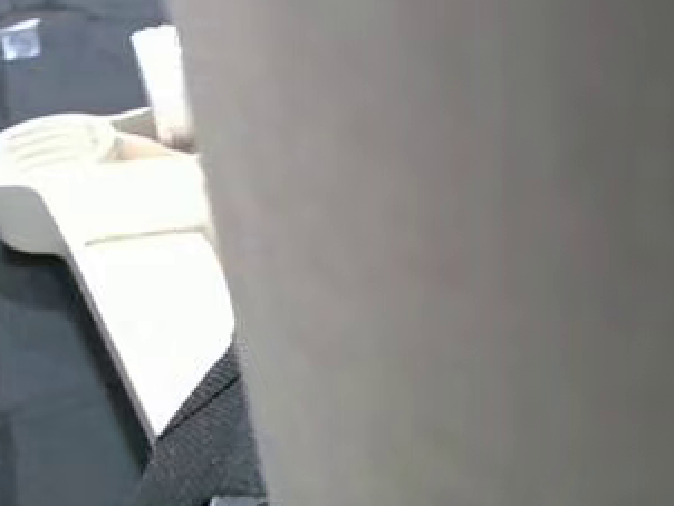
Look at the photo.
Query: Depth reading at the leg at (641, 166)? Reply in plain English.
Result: From where the picture was taken, the leg at (641, 166) is about 1.6 inches away.
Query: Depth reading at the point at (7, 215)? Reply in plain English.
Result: The camera sees the point at (7, 215) at a depth of 15.4 inches.
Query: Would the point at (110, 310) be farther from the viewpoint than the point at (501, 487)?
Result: Yes.
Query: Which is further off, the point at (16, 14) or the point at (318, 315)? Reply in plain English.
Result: As for the point at (16, 14) and the point at (318, 315), the farther away is the point at (16, 14).
